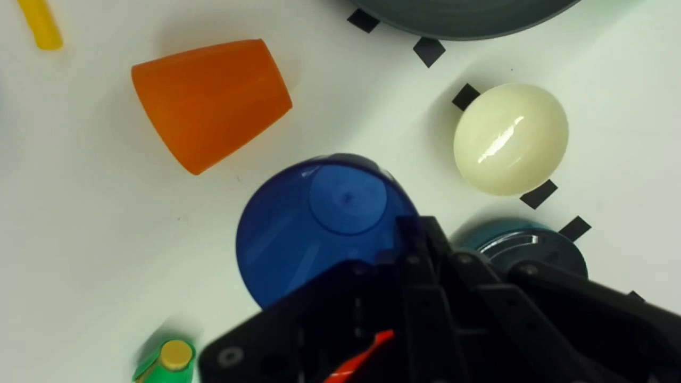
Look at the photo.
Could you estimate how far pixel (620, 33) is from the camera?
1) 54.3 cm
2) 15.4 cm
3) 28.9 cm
3) 28.9 cm
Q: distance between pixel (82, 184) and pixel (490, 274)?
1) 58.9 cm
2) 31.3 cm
2) 31.3 cm
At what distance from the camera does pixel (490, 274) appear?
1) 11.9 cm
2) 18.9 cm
1) 11.9 cm
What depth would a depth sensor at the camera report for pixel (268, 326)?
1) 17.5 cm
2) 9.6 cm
2) 9.6 cm
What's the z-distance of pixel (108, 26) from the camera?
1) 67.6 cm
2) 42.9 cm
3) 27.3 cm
3) 27.3 cm
